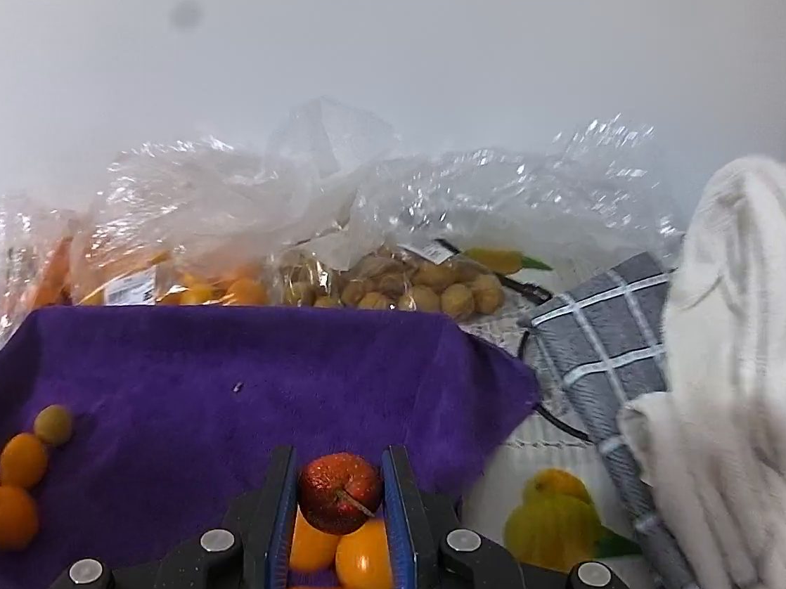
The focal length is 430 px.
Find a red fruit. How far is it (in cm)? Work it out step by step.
Position in the image: (340, 486)
Edges: (321, 456), (357, 529)
Size in the image = √((357 − 321)² + (529 − 456)²) = 81 px
True size ≈ 2.3 cm
Distance = focal length × true size / size in the image = 430 × 2.3 / 81 = 12.2 cm
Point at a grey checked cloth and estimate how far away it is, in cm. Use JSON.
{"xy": [598, 334], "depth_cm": 21.2}
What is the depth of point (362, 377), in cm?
24.9
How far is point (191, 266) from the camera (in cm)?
31.3
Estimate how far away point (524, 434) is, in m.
0.22
